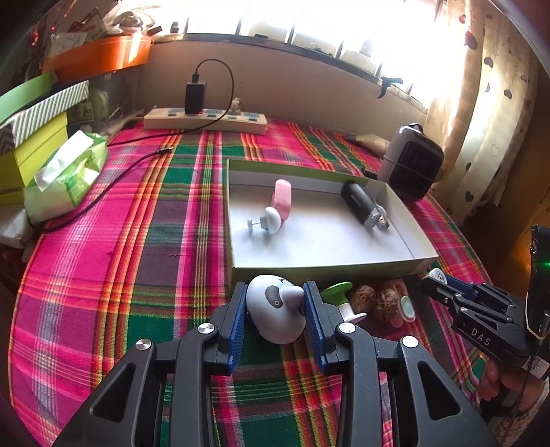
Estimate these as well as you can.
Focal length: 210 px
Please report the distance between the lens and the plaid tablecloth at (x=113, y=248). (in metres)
0.154 metres
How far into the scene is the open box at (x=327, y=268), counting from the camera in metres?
0.154 metres
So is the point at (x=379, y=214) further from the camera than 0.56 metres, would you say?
no
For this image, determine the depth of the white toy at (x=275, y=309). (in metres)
0.105 metres
